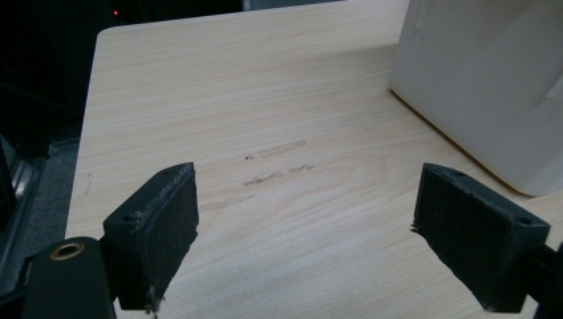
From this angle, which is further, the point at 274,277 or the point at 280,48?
the point at 280,48

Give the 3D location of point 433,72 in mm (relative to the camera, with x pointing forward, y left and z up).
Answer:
(237, -126, 72)

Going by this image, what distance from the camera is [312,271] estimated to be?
0.17 meters

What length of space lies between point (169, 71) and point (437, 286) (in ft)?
1.03

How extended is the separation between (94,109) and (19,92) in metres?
1.06

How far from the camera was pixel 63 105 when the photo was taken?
3.693ft

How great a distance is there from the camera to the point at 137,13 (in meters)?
1.09

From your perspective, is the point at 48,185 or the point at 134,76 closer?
the point at 134,76

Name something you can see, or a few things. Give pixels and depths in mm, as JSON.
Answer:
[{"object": "box wall", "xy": [485, 87], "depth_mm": 203}]

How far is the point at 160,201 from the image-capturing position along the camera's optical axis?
0.241 feet

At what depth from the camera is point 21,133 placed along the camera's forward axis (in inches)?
41.24

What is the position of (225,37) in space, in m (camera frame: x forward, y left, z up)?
(0.377, 0.074, 0.160)

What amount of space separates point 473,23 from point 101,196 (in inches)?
11.25

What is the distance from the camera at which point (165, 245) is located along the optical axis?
74mm

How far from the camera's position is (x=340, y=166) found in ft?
0.73

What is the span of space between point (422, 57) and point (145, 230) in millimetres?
254

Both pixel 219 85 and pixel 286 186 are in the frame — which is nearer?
pixel 286 186

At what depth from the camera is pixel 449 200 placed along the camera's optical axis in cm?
8.7
